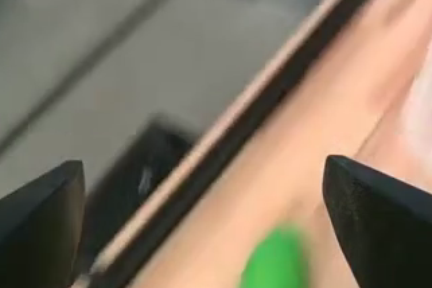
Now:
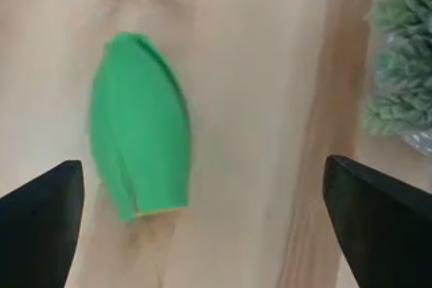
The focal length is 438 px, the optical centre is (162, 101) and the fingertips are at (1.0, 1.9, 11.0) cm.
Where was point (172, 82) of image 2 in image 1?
[297, 272]
